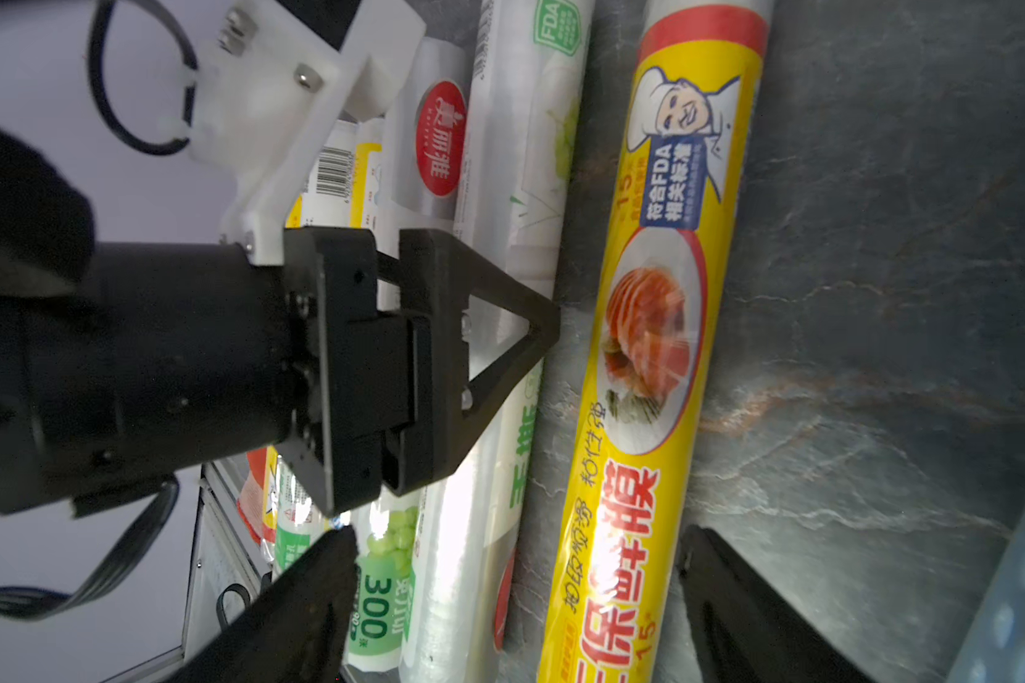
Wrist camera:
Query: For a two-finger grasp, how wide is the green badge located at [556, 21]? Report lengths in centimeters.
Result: 1.9 cm
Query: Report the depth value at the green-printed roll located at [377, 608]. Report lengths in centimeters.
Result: 21.3 cm
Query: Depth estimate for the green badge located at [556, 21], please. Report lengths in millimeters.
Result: 162 mm
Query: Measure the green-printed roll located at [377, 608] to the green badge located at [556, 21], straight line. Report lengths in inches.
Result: 10.5 in
